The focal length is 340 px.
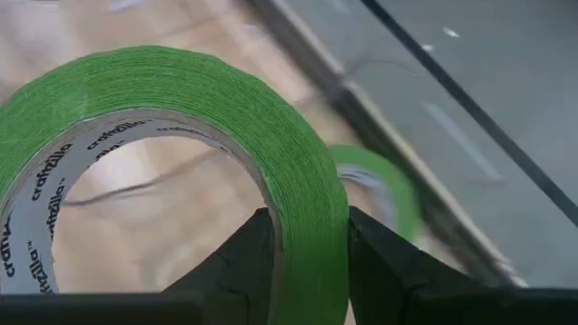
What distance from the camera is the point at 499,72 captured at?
1463 mm

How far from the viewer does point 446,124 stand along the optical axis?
1329 mm

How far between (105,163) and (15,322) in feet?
0.976

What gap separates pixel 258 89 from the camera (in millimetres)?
103

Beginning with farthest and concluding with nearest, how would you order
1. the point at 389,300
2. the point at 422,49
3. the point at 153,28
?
1. the point at 422,49
2. the point at 153,28
3. the point at 389,300

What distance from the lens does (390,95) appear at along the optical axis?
53.00 inches

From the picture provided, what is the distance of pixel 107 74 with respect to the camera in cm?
10.0

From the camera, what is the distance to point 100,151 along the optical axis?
0.396 ft

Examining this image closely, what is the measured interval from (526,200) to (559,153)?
10.60 inches

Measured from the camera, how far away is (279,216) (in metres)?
0.097

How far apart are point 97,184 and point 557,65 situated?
1861mm

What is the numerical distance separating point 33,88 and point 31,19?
1.108ft

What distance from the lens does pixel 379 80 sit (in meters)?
1.361

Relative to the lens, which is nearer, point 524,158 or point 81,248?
point 81,248

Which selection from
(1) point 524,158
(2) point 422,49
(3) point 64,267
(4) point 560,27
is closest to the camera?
(3) point 64,267

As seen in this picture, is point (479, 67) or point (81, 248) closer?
point (81, 248)

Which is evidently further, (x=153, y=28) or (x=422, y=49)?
(x=422, y=49)

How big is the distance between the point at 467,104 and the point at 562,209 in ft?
1.640

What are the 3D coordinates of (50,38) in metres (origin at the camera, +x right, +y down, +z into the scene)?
(-0.245, -0.128, 0.339)

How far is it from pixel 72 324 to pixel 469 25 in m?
1.831

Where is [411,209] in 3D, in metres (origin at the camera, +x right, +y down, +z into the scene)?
(0.110, 0.043, 0.312)

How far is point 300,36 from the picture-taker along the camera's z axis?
0.361m

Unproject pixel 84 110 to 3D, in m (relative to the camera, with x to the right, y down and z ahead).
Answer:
(-0.060, -0.015, 0.098)
